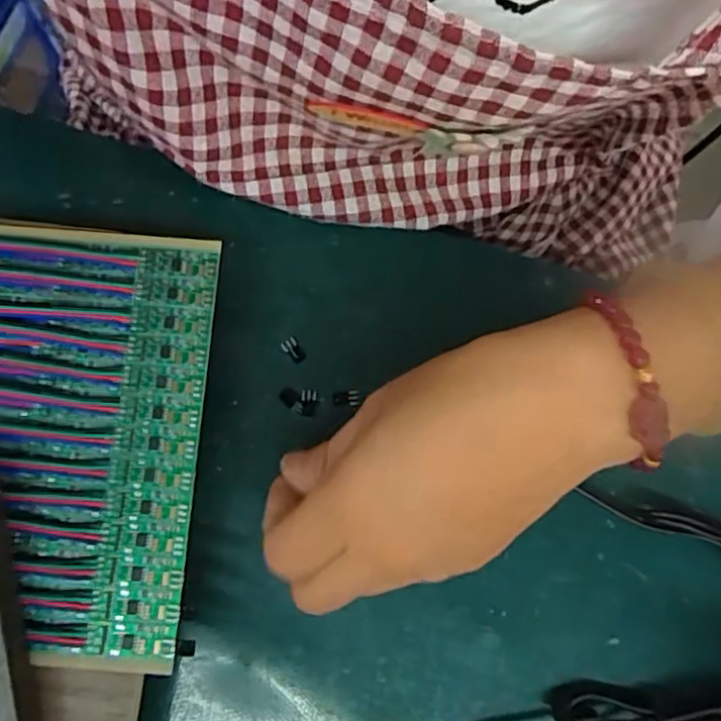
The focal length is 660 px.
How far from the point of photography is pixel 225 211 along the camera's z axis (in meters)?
0.306

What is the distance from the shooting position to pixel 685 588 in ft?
0.910

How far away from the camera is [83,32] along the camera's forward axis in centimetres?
21.6

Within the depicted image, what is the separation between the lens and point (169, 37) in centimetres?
22.3

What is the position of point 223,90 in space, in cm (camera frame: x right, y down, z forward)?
(-5.1, -10.1, 24.4)

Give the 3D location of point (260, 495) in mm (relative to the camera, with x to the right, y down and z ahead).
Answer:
(-43, 58, 284)

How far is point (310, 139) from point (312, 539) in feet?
0.533

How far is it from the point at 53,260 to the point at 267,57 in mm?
123

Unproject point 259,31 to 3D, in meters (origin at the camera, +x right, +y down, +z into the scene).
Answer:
(-0.031, -0.101, 0.202)

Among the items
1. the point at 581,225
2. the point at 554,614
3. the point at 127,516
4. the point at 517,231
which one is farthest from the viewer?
the point at 581,225

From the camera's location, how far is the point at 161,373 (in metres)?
0.260

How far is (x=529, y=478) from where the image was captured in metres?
0.205

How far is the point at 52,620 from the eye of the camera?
240 millimetres

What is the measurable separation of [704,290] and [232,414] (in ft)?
0.621

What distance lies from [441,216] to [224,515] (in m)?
0.163

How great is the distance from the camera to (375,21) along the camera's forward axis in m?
0.177

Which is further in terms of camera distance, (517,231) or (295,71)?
(517,231)

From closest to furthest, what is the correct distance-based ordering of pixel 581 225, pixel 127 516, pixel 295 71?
pixel 295 71
pixel 127 516
pixel 581 225

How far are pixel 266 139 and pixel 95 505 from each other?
159 millimetres

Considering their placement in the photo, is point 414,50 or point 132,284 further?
point 132,284

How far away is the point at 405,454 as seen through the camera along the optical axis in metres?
0.200

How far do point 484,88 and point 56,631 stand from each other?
0.772 feet

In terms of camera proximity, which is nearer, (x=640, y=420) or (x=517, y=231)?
(x=640, y=420)
